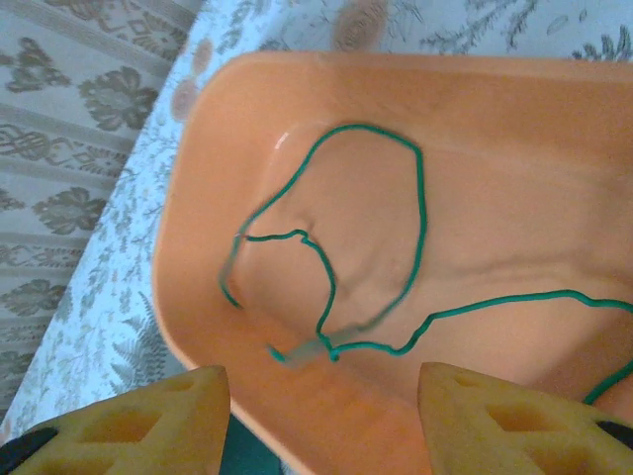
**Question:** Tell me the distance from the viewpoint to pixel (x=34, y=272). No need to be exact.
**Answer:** 449mm

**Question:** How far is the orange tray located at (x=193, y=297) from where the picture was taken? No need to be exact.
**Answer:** 236mm

